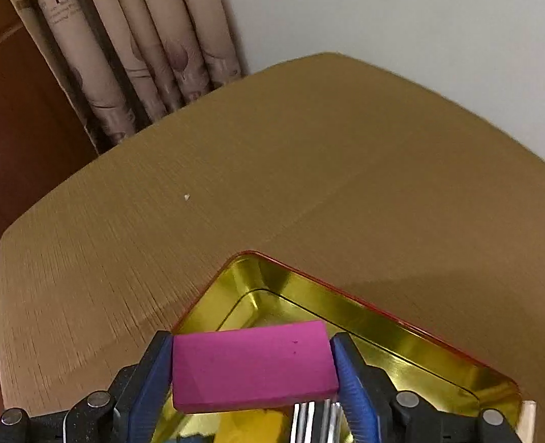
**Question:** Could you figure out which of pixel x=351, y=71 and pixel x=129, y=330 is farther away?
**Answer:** Pixel x=351, y=71 is the farther one.

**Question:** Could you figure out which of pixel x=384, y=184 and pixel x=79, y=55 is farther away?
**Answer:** Pixel x=79, y=55 is the farther one.

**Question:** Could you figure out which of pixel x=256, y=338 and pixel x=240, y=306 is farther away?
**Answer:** Pixel x=240, y=306 is the farther one.

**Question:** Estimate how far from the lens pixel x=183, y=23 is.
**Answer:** Estimated at 22.9in.

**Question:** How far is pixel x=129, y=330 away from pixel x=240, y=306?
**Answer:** Roughly 2.9in in a straight line.

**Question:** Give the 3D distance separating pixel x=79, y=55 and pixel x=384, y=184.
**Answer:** I'd say 25.6in.

